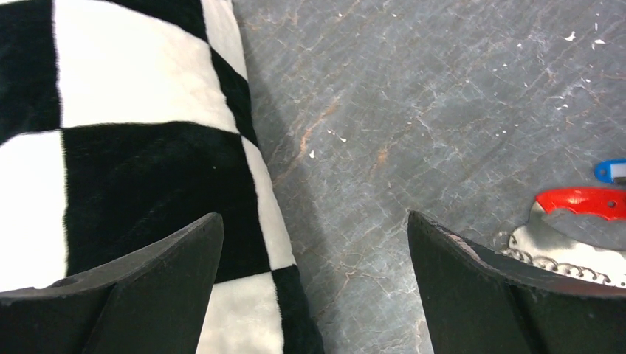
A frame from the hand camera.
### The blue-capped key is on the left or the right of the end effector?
right

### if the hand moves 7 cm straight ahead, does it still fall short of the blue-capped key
yes

